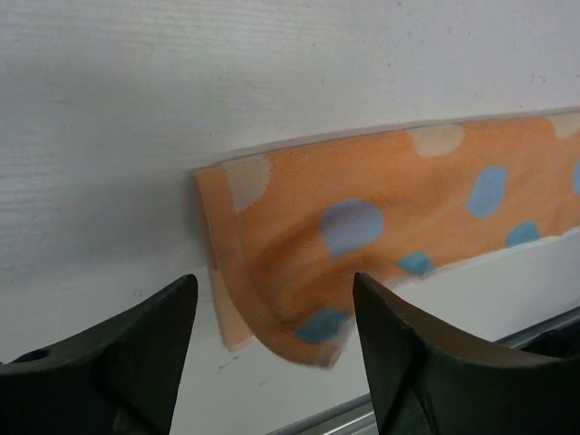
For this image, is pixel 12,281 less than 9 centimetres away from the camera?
no
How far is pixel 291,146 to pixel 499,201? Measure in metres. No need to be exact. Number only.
0.20
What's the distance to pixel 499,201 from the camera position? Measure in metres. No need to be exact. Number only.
0.29
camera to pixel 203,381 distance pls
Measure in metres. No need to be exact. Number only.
0.22
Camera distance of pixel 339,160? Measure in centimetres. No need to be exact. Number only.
21
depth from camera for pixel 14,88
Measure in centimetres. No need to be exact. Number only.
13
